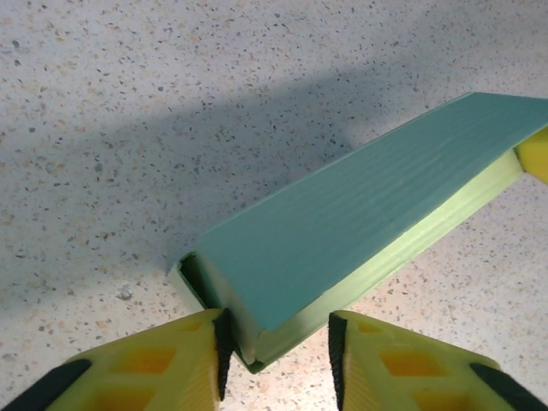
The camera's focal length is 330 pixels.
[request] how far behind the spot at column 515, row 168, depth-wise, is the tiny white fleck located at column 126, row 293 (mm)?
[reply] Close to 32 mm.
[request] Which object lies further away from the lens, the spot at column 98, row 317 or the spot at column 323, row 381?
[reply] The spot at column 323, row 381 lies farther out.
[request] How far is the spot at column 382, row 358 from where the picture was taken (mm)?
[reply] Its depth is about 66 mm.
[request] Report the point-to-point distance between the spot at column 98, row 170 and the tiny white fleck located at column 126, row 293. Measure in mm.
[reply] Estimated: 70 mm.
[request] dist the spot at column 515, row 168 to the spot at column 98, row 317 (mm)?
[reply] Around 213 mm, point to point.
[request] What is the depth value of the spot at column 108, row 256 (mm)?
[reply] That's 179 mm.
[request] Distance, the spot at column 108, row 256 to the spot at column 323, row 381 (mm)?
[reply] That's roughly 146 mm.
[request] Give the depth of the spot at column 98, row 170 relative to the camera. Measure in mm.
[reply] Its depth is about 187 mm.
